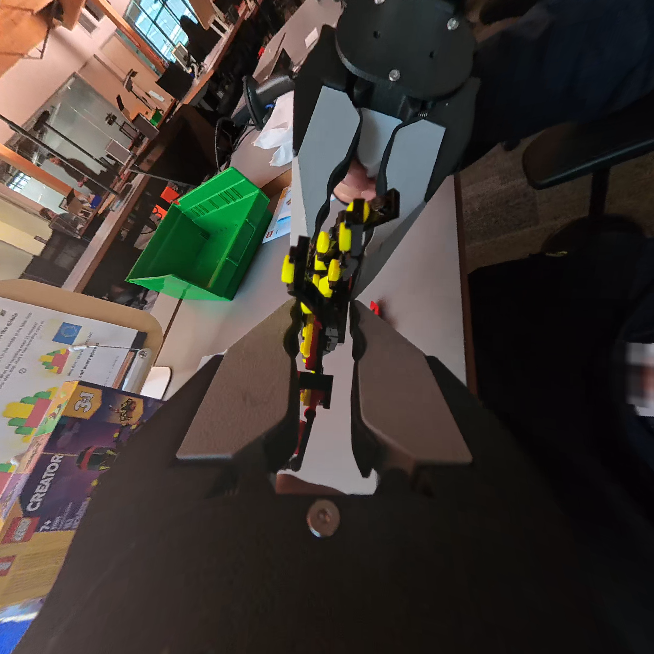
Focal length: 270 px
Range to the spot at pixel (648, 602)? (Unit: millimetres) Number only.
197

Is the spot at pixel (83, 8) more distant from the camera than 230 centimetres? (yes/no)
Yes

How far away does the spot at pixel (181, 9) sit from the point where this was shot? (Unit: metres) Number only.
4.534

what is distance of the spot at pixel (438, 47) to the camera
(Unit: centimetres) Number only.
14.0

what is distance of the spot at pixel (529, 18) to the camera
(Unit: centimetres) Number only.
19.7

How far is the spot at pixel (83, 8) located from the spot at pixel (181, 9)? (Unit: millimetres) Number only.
2003

